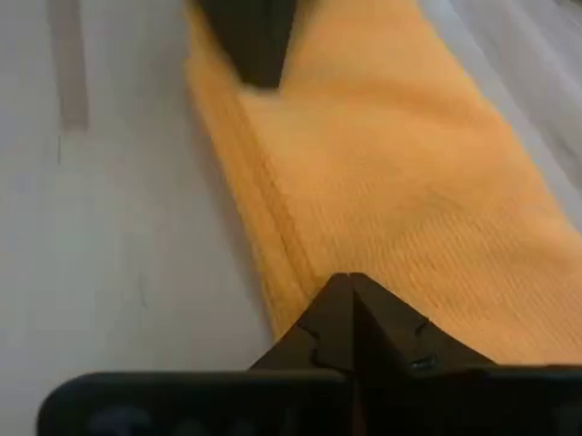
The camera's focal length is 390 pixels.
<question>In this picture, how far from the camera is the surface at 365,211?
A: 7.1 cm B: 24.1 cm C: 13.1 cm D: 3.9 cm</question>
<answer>C: 13.1 cm</answer>
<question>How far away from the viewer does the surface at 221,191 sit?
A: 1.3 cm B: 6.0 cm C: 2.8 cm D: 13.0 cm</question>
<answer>D: 13.0 cm</answer>
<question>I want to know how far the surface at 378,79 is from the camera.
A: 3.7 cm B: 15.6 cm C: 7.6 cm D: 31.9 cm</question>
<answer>B: 15.6 cm</answer>
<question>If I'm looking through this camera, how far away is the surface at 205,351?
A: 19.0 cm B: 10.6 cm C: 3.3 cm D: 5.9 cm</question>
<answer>B: 10.6 cm</answer>
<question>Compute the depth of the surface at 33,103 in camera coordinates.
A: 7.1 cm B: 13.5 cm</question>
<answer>B: 13.5 cm</answer>
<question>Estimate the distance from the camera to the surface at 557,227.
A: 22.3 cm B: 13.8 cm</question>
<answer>B: 13.8 cm</answer>
